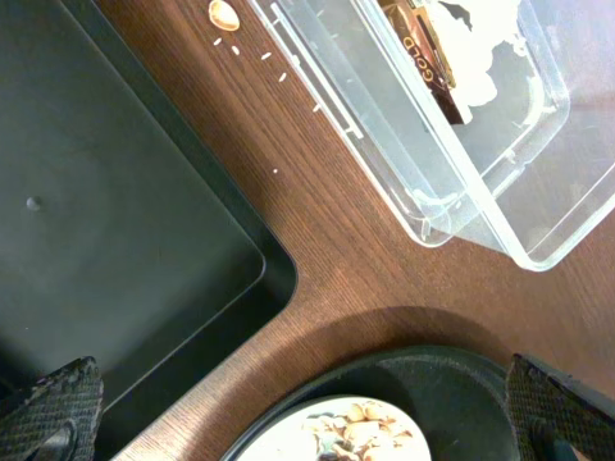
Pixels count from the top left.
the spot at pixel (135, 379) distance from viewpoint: 26.9 centimeters
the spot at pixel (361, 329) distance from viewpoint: 32.8 centimeters
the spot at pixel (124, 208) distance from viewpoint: 25.3 centimeters
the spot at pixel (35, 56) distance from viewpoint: 22.6 centimeters
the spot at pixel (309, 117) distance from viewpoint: 28.8 centimeters
